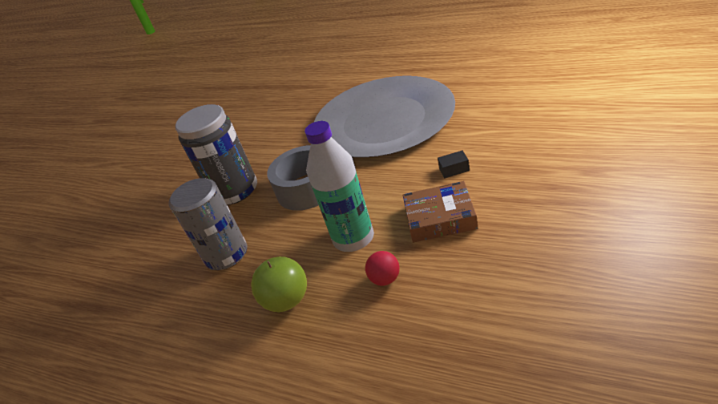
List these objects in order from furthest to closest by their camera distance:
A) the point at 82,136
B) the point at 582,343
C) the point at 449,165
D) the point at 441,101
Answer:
the point at 82,136 → the point at 441,101 → the point at 449,165 → the point at 582,343

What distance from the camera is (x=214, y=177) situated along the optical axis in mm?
824

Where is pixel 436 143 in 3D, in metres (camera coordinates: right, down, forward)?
(0.126, -0.096, 0.866)

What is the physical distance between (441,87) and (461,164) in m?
0.235

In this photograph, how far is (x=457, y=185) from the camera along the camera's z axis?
73.5cm

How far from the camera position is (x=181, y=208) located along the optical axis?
678 mm

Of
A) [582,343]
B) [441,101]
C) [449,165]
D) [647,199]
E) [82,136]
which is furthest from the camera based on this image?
[82,136]

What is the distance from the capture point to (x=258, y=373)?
0.608m

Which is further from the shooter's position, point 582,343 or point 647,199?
point 647,199

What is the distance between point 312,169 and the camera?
646 mm

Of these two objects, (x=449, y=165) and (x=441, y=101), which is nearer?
(x=449, y=165)

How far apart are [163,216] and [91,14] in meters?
1.464

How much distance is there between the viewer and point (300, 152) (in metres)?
0.853

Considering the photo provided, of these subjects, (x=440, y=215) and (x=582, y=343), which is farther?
(x=440, y=215)

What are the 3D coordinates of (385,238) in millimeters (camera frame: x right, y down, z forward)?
(37, 50, 726)

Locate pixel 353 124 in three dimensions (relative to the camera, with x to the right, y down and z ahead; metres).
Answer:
(-0.009, -0.140, 0.959)

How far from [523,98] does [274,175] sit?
1.450 ft

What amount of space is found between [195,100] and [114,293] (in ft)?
1.849

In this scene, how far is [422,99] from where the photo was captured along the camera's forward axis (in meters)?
0.965

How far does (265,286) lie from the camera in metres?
0.631

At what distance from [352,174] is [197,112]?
30.4 centimetres

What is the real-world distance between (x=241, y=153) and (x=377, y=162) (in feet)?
0.715

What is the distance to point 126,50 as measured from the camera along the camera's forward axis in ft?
5.155
